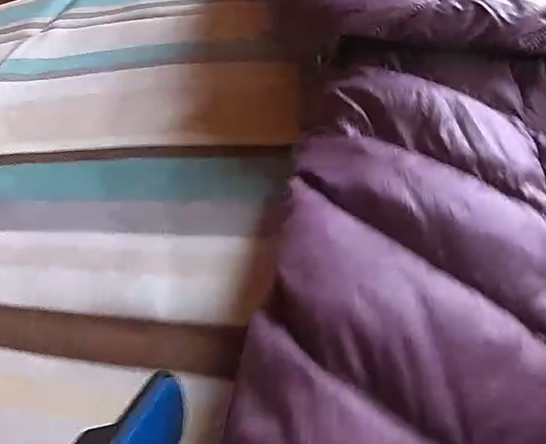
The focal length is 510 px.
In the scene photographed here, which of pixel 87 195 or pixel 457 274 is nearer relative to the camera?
pixel 457 274

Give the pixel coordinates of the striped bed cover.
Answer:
(7, 182)

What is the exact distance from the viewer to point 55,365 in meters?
0.135

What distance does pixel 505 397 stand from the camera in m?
0.088

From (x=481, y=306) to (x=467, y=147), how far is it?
55 mm

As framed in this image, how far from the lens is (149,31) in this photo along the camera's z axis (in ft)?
0.928

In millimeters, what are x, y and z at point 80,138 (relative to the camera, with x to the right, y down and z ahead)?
(-87, -37, 213)

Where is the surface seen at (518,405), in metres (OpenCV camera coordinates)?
(0.047, 0.036, 0.087)

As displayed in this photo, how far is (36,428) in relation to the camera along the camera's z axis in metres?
0.122

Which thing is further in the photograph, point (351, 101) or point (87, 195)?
point (87, 195)

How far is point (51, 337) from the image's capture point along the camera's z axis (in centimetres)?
14.2

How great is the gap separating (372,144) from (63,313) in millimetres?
106

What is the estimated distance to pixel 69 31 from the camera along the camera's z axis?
0.991 ft

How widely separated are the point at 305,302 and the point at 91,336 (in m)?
0.071

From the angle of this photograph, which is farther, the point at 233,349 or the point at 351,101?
the point at 351,101

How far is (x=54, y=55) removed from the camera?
0.918 ft

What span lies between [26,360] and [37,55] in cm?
21.6

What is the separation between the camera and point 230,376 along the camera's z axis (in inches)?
5.11
